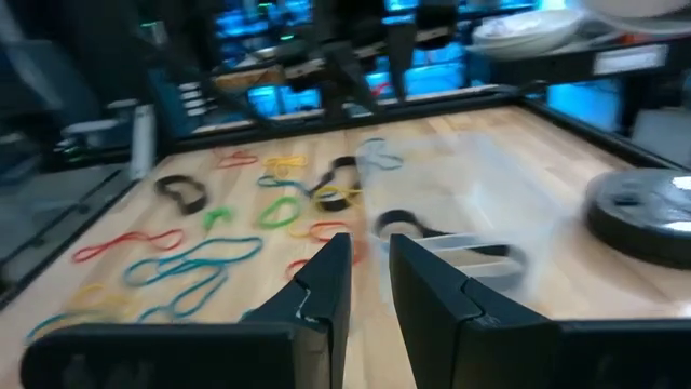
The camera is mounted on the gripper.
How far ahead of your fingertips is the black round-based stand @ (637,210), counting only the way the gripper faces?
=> around 189 mm
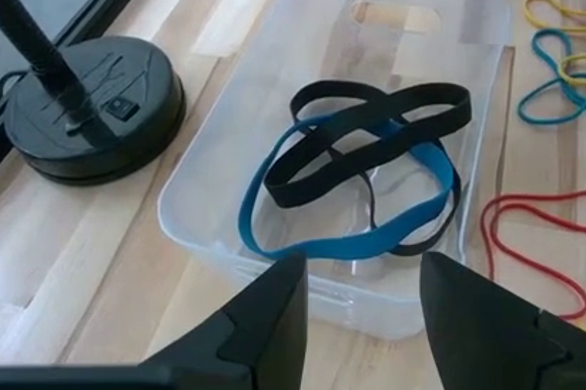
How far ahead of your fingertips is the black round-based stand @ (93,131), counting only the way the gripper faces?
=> around 211 mm
